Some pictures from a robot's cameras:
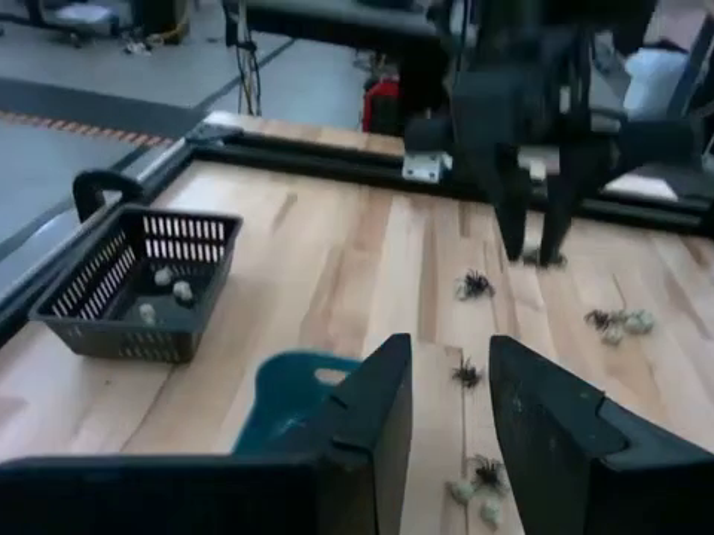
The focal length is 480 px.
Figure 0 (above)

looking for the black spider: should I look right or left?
Right.
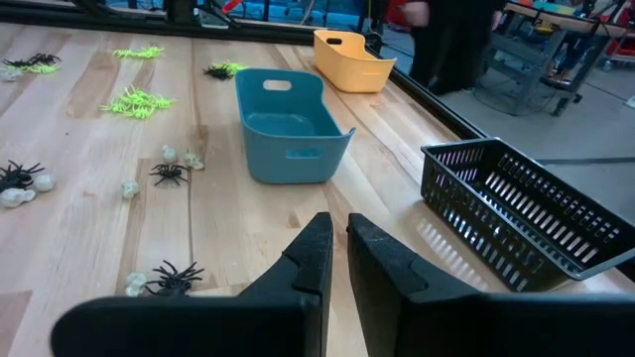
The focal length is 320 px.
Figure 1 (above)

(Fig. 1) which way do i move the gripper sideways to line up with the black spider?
Left.
